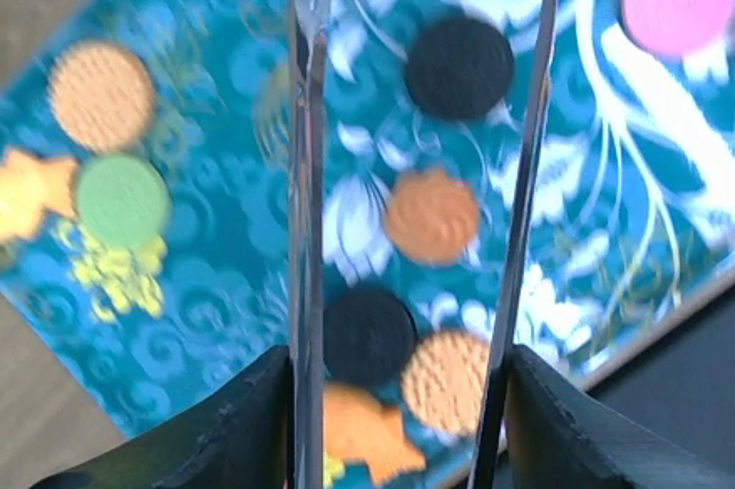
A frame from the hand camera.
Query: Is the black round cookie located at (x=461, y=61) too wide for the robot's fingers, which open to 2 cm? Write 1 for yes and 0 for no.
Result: 1
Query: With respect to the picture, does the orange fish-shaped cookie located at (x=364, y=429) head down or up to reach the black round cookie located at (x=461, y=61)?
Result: up
